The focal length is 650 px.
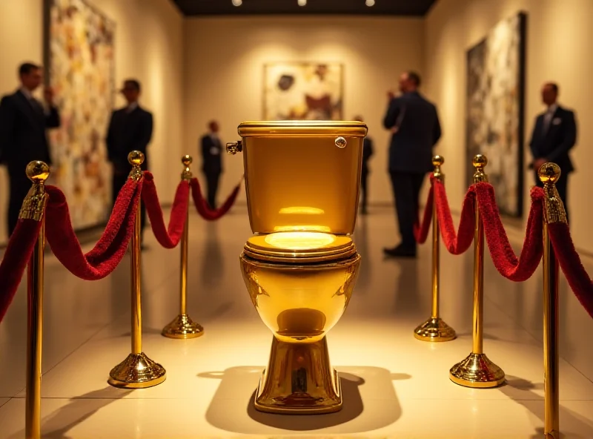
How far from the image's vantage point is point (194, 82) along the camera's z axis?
14.0 metres

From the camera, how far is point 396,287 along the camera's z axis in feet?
14.6

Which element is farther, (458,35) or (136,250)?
(458,35)

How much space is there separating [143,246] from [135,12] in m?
5.08

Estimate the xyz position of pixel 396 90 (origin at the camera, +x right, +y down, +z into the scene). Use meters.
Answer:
(2.09, -2.68, 13.51)

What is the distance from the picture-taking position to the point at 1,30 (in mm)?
5957

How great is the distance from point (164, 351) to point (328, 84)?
11.7 meters

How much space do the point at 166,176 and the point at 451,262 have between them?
8.00 m

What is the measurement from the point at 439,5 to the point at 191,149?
5905 millimetres

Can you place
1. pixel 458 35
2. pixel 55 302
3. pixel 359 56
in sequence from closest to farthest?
pixel 55 302
pixel 458 35
pixel 359 56

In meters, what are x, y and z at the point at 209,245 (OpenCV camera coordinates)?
(-0.91, 0.27, 6.75)

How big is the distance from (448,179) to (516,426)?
10401mm

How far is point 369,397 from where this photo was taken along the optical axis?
2.34 metres

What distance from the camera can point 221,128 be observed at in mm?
14039

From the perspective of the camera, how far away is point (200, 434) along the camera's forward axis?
2.01 metres

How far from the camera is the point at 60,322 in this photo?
338 centimetres

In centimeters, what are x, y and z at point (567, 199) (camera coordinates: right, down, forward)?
(272, -20, 650)

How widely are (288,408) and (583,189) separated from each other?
5177mm

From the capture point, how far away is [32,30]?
21.0 ft

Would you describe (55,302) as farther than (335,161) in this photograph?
Yes

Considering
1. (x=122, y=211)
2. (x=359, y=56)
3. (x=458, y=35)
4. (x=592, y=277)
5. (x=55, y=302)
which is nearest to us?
(x=122, y=211)

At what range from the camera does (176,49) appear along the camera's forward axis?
13.2 m
